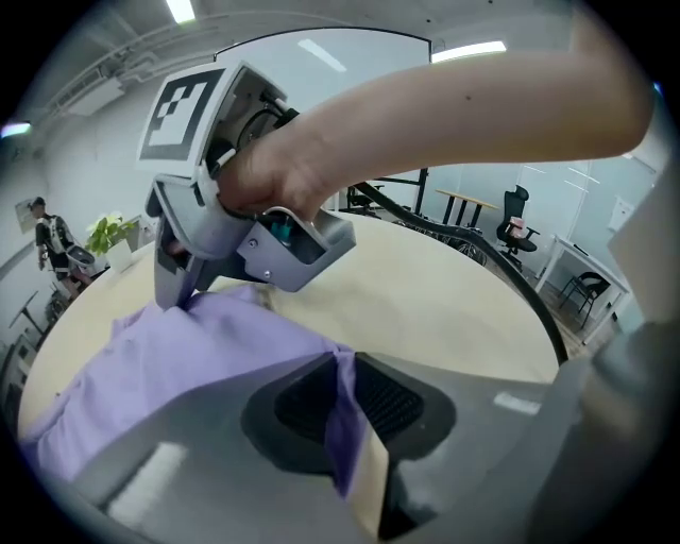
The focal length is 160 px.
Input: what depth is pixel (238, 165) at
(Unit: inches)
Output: 3.5 in
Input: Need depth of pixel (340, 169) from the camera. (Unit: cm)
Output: 10.1 cm
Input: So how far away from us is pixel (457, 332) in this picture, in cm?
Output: 13.1 cm
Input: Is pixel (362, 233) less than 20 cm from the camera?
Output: no
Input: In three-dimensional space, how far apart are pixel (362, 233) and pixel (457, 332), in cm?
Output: 25.6 cm
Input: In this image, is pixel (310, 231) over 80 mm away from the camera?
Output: yes
